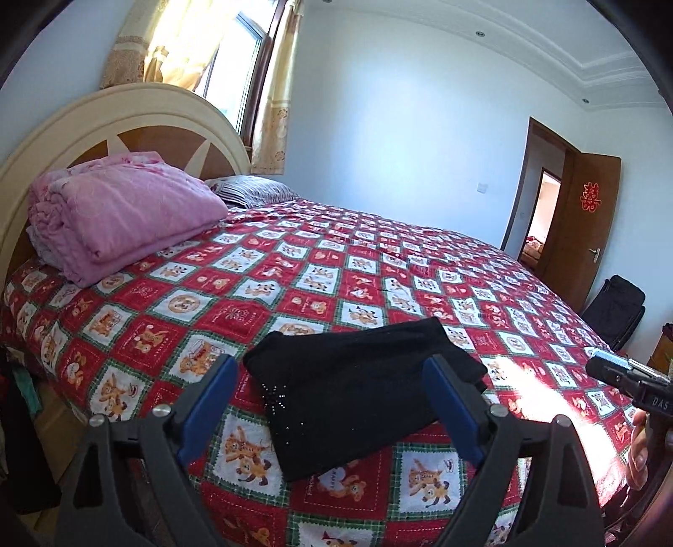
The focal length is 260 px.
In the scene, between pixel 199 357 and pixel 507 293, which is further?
pixel 507 293

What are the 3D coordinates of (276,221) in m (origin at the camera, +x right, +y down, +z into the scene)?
(-0.198, -0.252, 0.948)

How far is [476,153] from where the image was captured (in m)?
1.979

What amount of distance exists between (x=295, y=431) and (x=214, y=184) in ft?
4.059

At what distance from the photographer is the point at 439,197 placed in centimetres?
224.0

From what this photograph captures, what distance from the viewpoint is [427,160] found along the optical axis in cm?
211.2

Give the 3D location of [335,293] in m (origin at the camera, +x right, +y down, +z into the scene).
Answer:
(0.014, 0.012, 0.508)

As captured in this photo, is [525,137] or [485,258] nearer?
[485,258]

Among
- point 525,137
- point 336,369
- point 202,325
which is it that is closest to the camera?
point 336,369

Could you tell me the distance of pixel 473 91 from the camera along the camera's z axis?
1680mm

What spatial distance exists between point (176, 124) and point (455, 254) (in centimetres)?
137.2

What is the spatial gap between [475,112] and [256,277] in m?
2.653

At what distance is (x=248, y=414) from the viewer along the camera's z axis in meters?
0.243

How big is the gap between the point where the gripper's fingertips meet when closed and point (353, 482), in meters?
0.174

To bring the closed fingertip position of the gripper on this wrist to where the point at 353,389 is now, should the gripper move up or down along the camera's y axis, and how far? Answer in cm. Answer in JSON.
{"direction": "down", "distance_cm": 7.6}

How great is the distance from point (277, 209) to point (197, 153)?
52.5cm

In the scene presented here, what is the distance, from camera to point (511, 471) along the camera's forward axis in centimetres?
4.4

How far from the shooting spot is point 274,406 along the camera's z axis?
0.226m

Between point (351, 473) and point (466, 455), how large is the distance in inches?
7.50

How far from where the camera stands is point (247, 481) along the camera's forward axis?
0.610 ft

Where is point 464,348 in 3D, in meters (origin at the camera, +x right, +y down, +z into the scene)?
(0.248, 0.112, 0.416)

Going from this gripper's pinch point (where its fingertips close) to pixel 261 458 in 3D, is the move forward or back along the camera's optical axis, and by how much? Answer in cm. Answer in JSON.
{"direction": "forward", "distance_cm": 7.7}

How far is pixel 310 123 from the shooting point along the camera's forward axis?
209.2 cm

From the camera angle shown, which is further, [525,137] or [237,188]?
[525,137]

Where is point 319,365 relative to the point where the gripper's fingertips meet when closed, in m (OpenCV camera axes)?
(-0.010, 0.052, 0.144)

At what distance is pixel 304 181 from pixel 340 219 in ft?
4.608

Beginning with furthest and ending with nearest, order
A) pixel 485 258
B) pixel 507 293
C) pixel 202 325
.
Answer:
pixel 485 258 → pixel 507 293 → pixel 202 325
